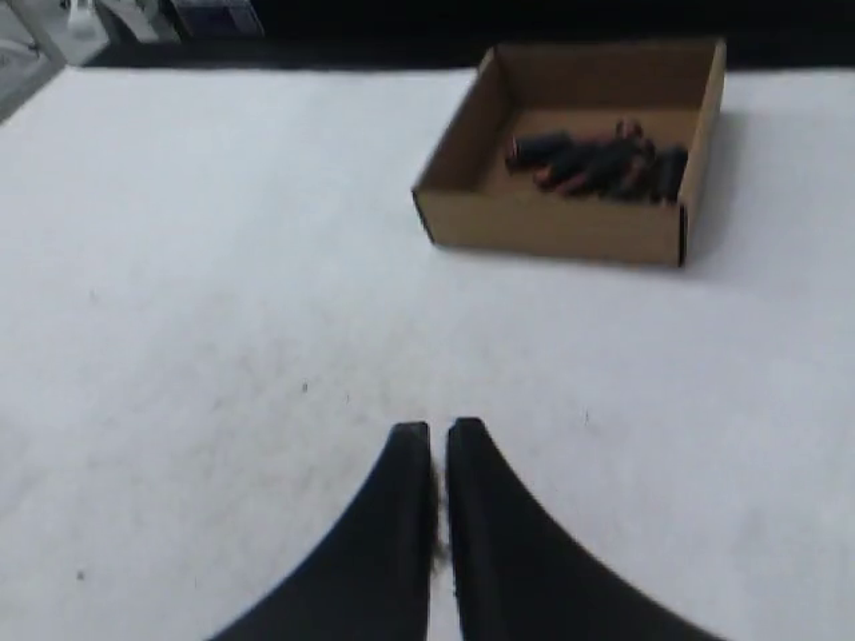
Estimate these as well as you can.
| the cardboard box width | 15.4 cm |
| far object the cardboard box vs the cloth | The cloth |
